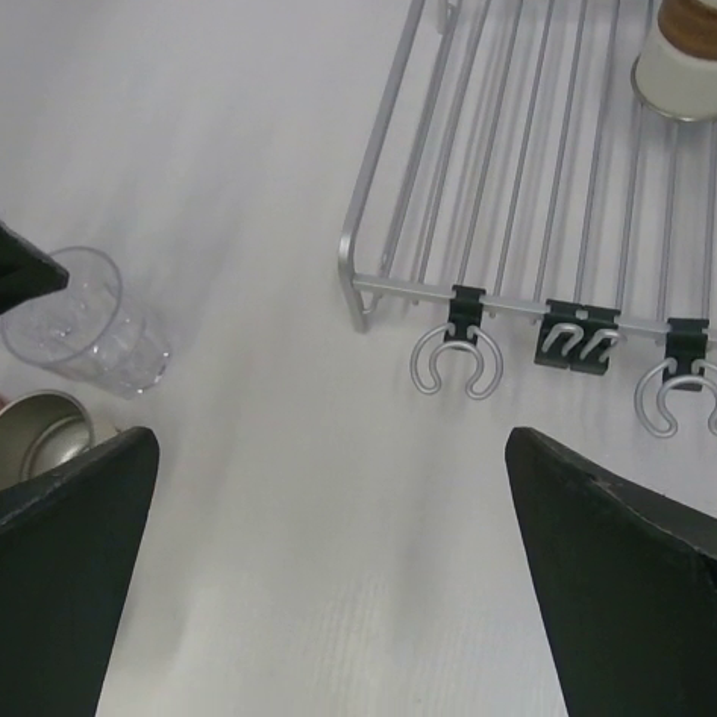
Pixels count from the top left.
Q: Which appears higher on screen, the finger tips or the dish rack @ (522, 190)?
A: In the shot, the dish rack @ (522, 190) appears higher than the finger tips.
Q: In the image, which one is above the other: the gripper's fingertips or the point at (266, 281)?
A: The point at (266, 281) appears above the gripper's fingertips in the image.
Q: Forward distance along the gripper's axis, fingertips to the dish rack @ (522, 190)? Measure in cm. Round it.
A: The dish rack: 30 cm.
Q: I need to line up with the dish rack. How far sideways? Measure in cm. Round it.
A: My estimate is 14 cm right.
